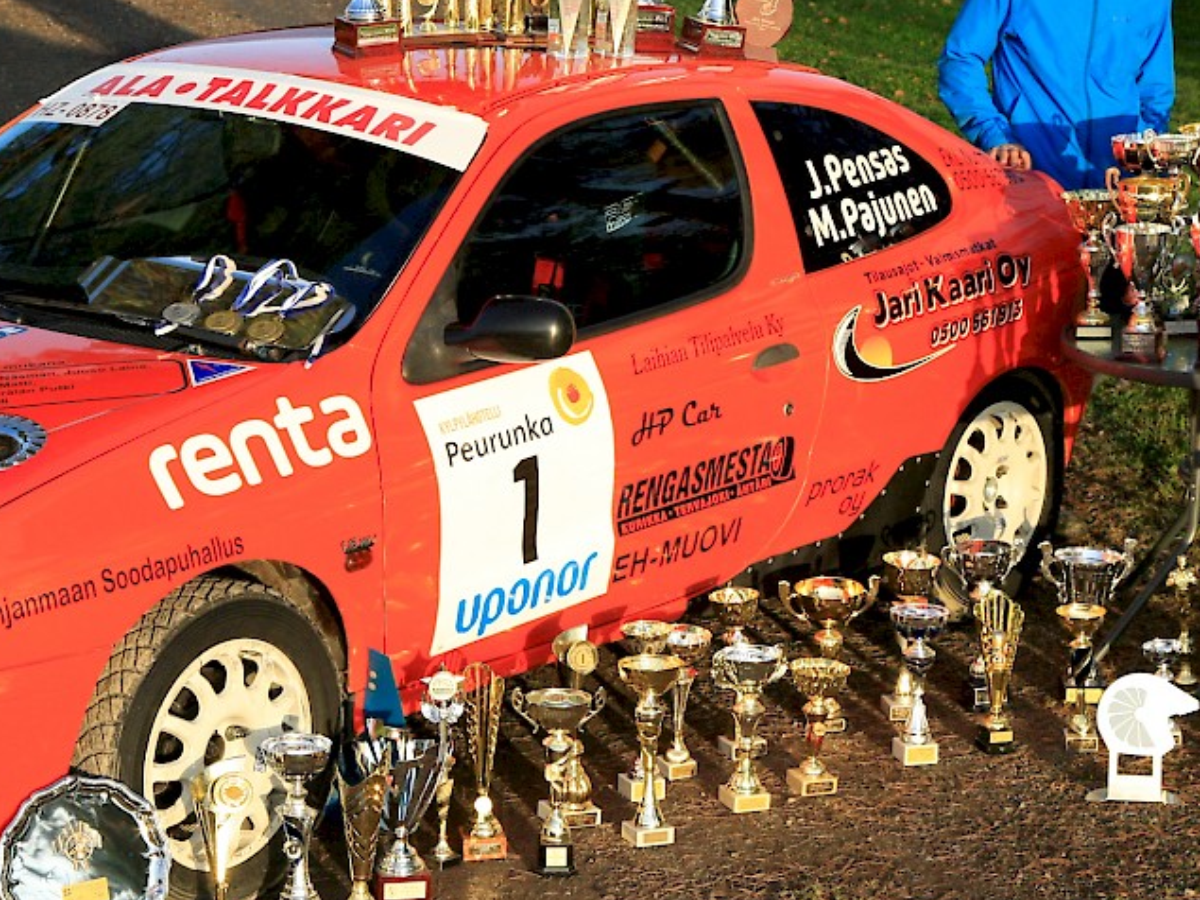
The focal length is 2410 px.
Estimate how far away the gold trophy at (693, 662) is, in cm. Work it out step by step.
Edge pixels: (690, 624), (683, 779)
Real span: about 38.9 cm
Apparent span = sqrt((690 - 683)^2 + (779 - 624)^2) = 155 px
Distance = focal length * real span / apparent span = 2410 * 38.9 / 155 = 604.8 cm
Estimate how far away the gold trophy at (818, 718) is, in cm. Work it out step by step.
Edge pixels: (819, 656), (816, 796)
Real span: about 35.9 cm
Apparent span = sqrt((819 - 816)^2 + (796 - 656)^2) = 140 px
Distance = focal length * real span / apparent span = 2410 * 35.9 / 140 = 618.0 cm
